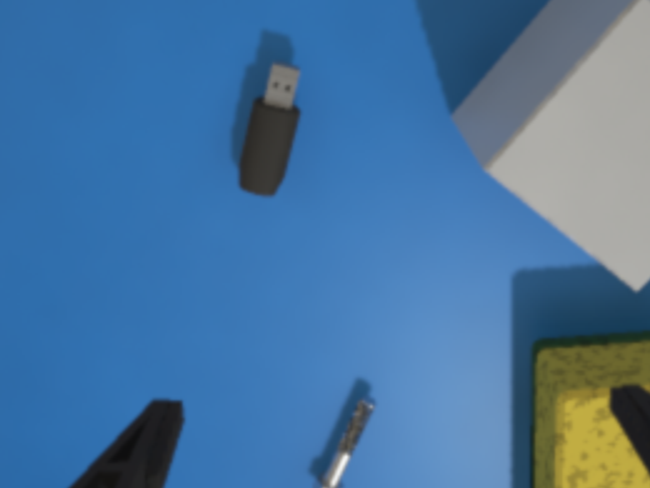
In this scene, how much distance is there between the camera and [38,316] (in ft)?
0.867

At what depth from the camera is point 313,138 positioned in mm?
239

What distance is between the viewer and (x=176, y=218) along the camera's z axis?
0.821ft

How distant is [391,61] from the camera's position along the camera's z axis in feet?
0.754

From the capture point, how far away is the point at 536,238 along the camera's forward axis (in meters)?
0.253

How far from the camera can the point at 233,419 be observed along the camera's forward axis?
281mm

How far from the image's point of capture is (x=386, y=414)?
280mm
